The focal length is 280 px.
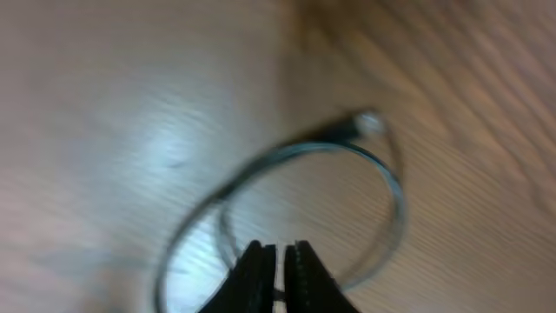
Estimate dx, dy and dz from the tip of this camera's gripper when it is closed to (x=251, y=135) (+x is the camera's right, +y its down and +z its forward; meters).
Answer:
(-0.017, -0.047, 0.082)

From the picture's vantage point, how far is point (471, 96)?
179mm

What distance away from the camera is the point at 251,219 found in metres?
0.198

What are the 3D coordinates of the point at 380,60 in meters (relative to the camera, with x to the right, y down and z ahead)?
(0.059, -0.057, 0.167)

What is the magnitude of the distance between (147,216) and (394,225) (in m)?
0.177

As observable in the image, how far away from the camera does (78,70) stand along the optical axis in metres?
0.157

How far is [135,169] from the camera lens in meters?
0.179

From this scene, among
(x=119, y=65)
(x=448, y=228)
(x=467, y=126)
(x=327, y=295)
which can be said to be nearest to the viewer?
(x=327, y=295)

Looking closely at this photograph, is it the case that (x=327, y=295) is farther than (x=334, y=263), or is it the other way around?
(x=334, y=263)

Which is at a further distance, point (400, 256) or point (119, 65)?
point (400, 256)

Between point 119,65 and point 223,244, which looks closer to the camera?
point 119,65

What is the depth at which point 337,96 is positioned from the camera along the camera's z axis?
173 mm

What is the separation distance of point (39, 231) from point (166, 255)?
3.33 inches

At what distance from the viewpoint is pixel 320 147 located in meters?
0.183

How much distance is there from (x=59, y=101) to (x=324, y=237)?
0.190 meters

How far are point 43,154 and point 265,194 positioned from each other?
14.0 centimetres

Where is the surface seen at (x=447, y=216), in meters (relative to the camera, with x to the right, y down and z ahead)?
(0.125, 0.044, 0.209)

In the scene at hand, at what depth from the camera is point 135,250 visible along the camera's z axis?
20.0 centimetres

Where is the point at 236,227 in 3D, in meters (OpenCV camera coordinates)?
(-0.031, 0.049, 0.199)

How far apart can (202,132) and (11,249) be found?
15.9 cm

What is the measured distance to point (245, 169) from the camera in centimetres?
18.5

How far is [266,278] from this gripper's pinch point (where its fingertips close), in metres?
0.018

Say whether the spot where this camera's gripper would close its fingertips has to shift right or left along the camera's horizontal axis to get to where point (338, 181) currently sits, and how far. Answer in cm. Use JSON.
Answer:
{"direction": "right", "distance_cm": 4.1}

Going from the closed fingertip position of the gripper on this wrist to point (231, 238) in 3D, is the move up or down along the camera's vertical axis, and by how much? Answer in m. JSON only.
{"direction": "down", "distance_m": 0.025}

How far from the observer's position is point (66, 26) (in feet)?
0.489

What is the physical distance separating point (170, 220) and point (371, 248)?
0.486 feet

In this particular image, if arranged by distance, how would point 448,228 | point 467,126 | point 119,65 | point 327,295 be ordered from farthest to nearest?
point 448,228
point 467,126
point 119,65
point 327,295
